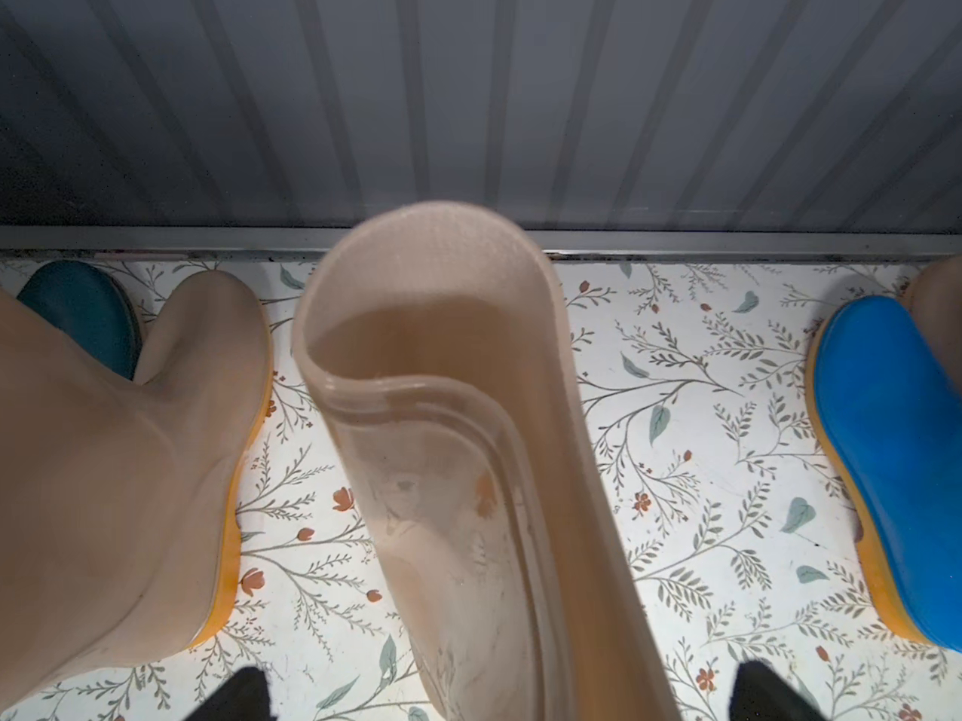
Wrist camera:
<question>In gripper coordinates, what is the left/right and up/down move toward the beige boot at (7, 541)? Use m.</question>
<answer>0.178 metres left, then 0.038 metres down</answer>
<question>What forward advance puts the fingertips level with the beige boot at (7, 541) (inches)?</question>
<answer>3.2 inches</answer>
